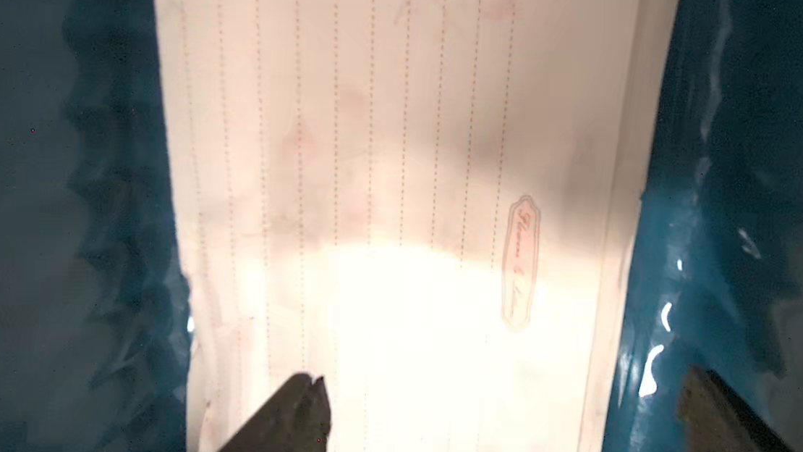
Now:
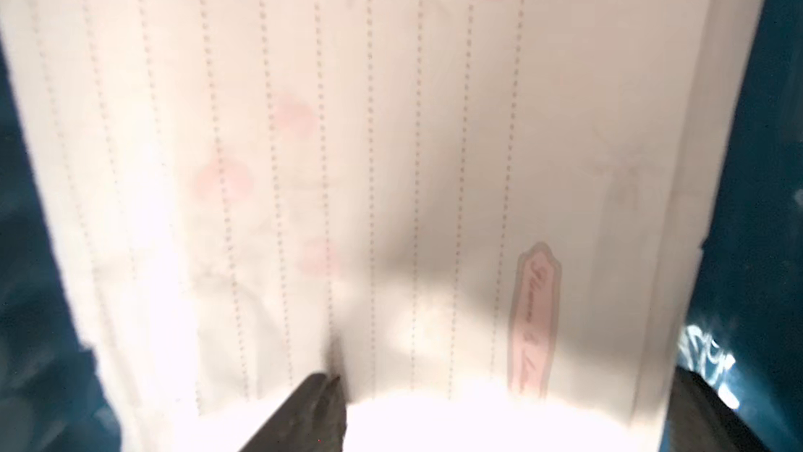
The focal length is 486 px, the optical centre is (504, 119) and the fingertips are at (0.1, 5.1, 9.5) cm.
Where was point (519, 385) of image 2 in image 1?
[510, 303]
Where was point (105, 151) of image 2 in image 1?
[221, 121]
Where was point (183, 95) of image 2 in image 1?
[276, 79]
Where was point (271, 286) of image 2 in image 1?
[327, 230]
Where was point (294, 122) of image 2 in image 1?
[352, 106]
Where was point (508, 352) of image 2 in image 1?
[502, 276]
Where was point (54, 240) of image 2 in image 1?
[174, 191]
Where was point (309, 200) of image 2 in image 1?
[359, 164]
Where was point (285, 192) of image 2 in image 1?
[342, 157]
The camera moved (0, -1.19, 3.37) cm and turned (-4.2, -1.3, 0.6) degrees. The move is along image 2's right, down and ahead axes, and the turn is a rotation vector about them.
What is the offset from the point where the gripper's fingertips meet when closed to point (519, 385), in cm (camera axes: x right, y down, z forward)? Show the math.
Same point in image 1: (510, 303)
Lens distortion: small
Corrected for the turn = (510, 303) rotated by (4.2, 1.3, -0.6) degrees = (522, 263)
Parallax in y = 263 − 385 = -122 px
Pixels from centre = 263 − 119 = 144 px
Depth = (focal length × move down − pixels from centre × move ahead) / parallax = (486 × (-1.19) − 144 × 3.37) / (-122) = (-578.34 − 485.28) / (-122) = -1063.62 / (-122) = 8.7 cm
Right of the camera ≈ 0.3 cm
Down from the camera ≈ 4.4 cm
Offset = (right, down, depth) − fingertips = (0.3, 4.4, 8.7) − (0.1, 5.1, 9.5) = (0.2, -0.7, -0.8) cm
If I closed now, would that point be between the fingertips? yes
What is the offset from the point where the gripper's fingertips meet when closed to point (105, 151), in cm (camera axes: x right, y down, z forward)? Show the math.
Same point in image 1: (221, 121)
Lens distortion: small
Corrected for the turn = (221, 121) rotated by (4.2, 1.3, -0.6) degrees = (235, 88)
Parallax in x = 235 − 105 = 130 px
Pixels from centre = 235 − 504 = -269 px
Depth = (focal length × move right − pixels from centre × move ahead) / parallax = (486 × 0 − (-269) × 3.37) / 130 = (0 − (-906.53)) / 130 = 906.53 / 130 = 7.0 cm
Right of the camera = (x − centre x) × depth / focal length = (105 − 504) × 7.0 / 486 = -5.7 cm
Down from the camera = (y − centre y) × depth / focal length = (151 − 119) × 7.0 / 486 = 0.5 cm
Offset = (right, down, depth) − fingertips = (-5.7, 0.5, 7.0) − (0.1, 5.1, 9.5) = (-5.8, -4.6, -2.5) cm
If I closed now, would that point be between the fingertips? no
